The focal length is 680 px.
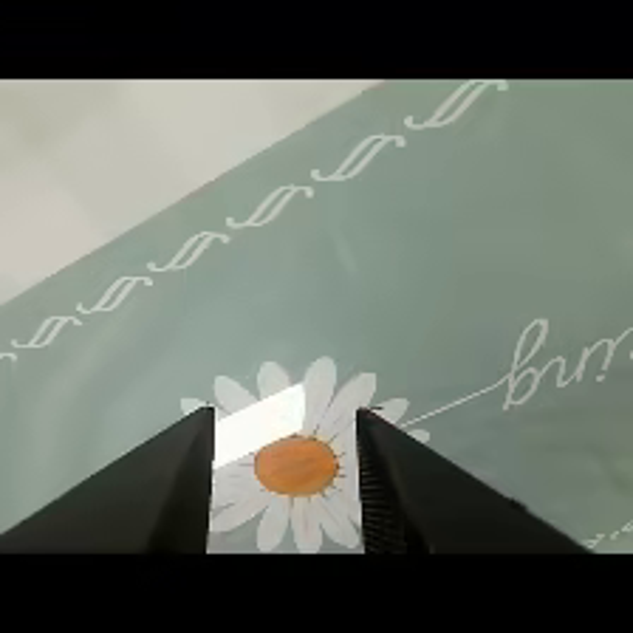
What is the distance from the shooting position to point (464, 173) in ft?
0.77

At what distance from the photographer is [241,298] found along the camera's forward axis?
263mm

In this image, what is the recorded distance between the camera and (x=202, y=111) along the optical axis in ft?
0.74

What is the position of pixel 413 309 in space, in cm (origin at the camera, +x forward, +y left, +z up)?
(26.3, -4.6, 0.7)

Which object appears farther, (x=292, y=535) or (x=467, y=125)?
(x=292, y=535)

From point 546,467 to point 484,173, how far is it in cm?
14.5

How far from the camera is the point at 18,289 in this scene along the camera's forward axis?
0.867ft

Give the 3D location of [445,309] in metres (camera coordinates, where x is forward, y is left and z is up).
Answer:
(0.263, -0.058, 0.007)

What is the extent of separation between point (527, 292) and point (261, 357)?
10.7 centimetres

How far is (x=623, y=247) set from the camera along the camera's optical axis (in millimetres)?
247

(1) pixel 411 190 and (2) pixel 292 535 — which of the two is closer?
(1) pixel 411 190

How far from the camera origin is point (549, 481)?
0.31 m

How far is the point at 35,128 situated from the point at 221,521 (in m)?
0.20

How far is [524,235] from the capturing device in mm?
245

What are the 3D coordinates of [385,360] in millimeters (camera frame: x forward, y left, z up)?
(277, -37, -13)

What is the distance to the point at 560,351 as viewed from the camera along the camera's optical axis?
272 mm

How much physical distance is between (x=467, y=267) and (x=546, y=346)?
0.05m

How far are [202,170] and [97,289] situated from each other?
66 millimetres

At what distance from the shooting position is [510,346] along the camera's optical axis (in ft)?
0.89

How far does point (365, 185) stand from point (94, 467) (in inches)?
7.20
